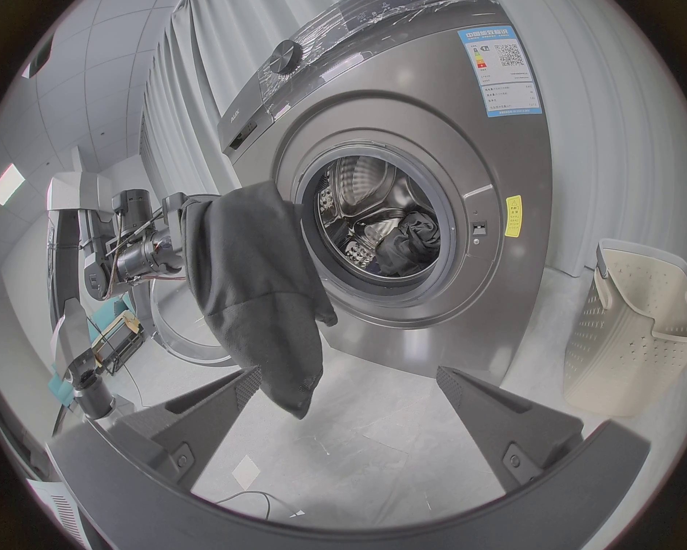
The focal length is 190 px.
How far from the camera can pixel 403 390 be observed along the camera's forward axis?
50.7 centimetres

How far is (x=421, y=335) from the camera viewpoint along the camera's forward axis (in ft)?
1.330

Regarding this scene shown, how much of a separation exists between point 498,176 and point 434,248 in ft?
0.929

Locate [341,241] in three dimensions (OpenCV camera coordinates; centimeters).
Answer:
(-0.7, -9.9, 56.0)

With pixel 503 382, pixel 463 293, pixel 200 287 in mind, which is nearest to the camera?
pixel 200 287

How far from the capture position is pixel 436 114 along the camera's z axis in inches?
6.52

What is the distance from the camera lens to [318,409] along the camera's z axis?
545mm

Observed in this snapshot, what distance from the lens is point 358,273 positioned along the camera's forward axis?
492mm

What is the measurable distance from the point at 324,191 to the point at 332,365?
606 millimetres

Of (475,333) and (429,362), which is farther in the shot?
(429,362)

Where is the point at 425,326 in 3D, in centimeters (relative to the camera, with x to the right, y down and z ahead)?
(17.7, 11.1, 38.2)

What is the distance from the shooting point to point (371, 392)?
540 millimetres

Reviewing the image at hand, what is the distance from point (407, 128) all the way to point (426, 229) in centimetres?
29.1

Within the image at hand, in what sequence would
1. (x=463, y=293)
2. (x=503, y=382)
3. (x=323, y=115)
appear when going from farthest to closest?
1. (x=503, y=382)
2. (x=463, y=293)
3. (x=323, y=115)

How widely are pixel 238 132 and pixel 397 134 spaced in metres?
0.340

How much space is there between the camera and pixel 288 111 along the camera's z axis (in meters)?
0.245

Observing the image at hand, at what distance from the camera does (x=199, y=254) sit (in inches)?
6.05

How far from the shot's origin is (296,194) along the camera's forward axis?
36.0 cm

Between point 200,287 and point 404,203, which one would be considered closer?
point 200,287

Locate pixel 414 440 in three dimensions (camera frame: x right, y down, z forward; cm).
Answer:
(18.2, 43.0, 37.3)

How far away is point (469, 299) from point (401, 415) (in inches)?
15.49

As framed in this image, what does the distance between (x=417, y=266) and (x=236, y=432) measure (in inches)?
33.74

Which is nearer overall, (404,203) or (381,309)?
(381,309)
